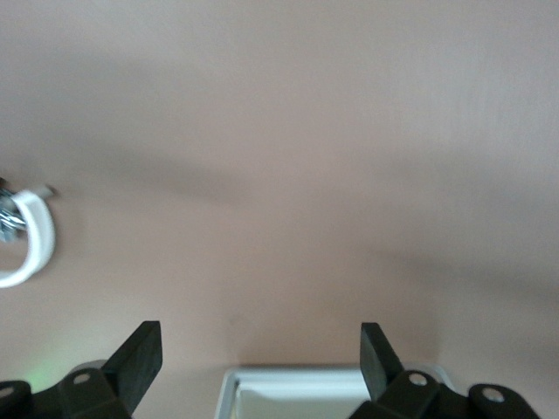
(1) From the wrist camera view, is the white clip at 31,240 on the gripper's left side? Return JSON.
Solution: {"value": true}
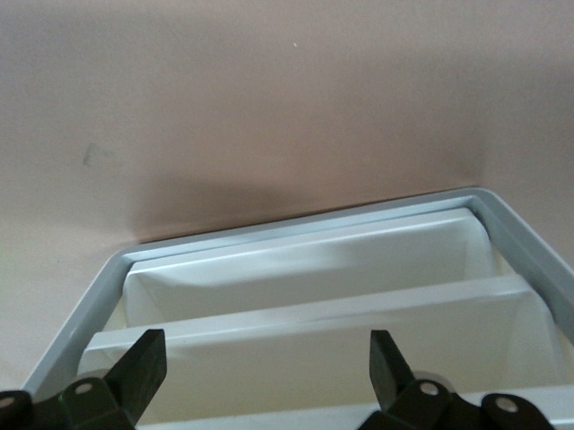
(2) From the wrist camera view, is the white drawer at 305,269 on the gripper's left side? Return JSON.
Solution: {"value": false}
